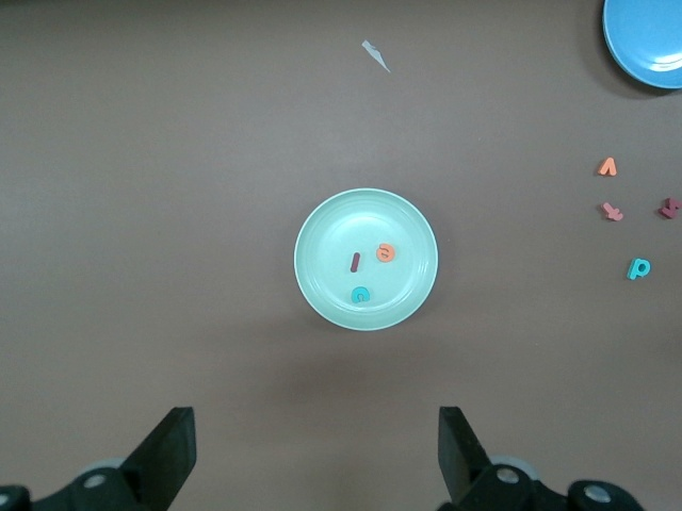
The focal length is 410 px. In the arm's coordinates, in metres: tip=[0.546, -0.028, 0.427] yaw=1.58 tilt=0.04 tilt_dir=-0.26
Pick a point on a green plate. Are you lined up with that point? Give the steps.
Green plate: pixel (320, 229)
Spot straight below the gripper: (340, 264)
Offset right in the picture: about -0.028 m
Offset up in the picture: about 0.051 m
Picture right, in the arm's axes = (cos(yaw), sin(yaw)) = (cos(1.58), sin(1.58)) = (-0.009, 1.000)
Picture up, in the arm's axes = (-sin(yaw), cos(yaw)) = (-1.000, -0.009)
Move = offset right * picture right + offset up * picture up = -0.028 * (-0.009, 1.000) + 0.051 * (-1.000, -0.009) = (-0.051, -0.028) m
New position = tip + move = (0.546, -0.028) + (-0.051, -0.028) = (0.495, -0.056) m
Distance to move = sqrt((-0.051)^2 + (-0.028)^2) = 0.058 m
Lined up (within 0.02 m)? 0.058 >= 0.02, so no
